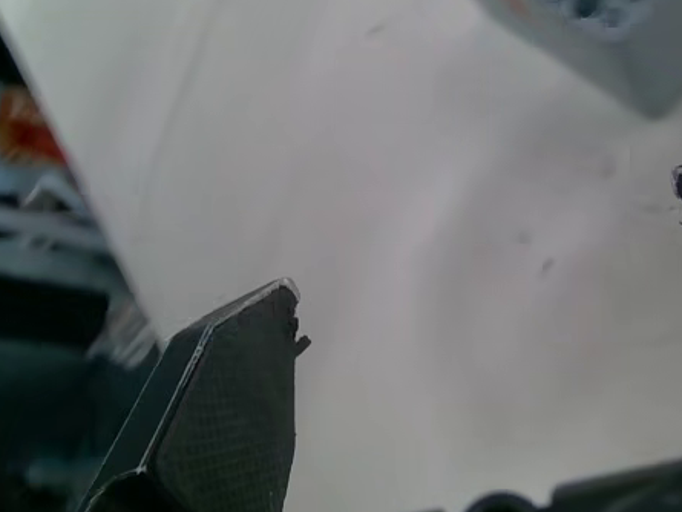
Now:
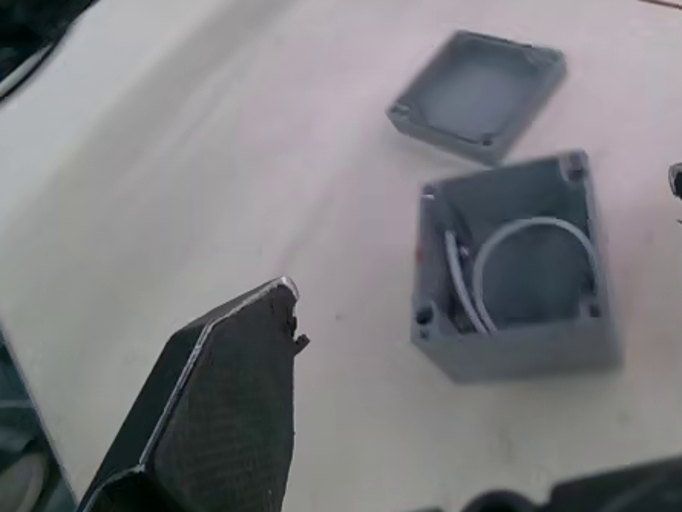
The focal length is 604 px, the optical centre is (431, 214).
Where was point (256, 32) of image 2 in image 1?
out of view
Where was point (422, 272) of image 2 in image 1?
moved
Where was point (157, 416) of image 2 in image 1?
on the gripper
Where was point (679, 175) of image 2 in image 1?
on the gripper
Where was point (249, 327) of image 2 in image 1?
on the gripper
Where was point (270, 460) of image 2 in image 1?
on the gripper
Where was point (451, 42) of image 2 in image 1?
out of view
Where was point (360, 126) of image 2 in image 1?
out of view
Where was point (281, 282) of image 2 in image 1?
on the gripper
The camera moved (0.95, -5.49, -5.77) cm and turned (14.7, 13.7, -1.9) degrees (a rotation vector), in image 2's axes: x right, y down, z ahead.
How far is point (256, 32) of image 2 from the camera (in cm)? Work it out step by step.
Same point in image 1: out of view, so can't triangulate
Depth ≈ 41.4 cm
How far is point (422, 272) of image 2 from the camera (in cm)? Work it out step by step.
Same point in image 1: it moved, so can't triangulate
Depth ≈ 21.8 cm
